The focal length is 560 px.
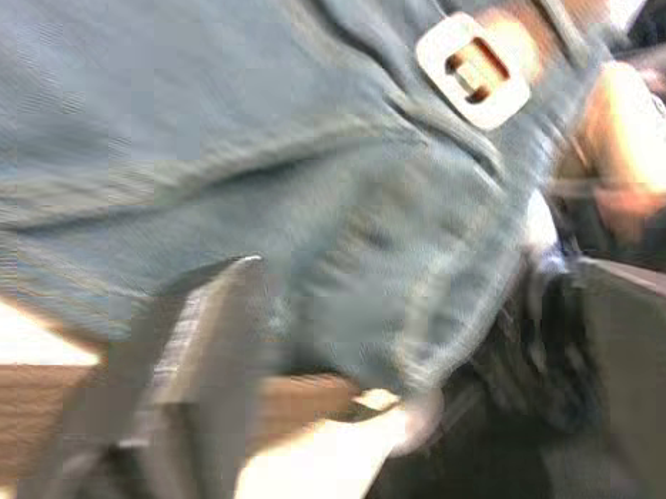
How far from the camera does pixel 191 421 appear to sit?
0.215 feet

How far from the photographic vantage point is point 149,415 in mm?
61

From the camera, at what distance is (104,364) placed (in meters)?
0.069

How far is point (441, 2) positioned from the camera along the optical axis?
228 mm

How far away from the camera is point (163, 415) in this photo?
62 mm

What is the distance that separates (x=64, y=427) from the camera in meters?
0.063

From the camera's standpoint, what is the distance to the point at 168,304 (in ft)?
0.256

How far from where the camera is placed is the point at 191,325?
2.87 inches

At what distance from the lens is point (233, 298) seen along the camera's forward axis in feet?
0.275
